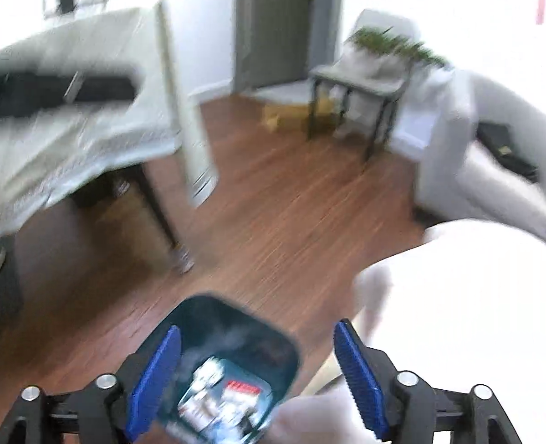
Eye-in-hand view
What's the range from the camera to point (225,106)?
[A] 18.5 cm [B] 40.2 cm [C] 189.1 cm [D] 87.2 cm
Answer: C
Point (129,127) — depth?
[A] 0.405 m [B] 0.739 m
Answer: A
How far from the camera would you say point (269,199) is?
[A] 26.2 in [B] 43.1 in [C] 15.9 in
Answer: B
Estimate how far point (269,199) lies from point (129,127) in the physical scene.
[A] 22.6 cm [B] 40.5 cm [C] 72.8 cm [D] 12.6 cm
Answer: C
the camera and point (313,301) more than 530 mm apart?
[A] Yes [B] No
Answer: A
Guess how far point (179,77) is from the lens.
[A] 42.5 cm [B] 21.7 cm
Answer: A
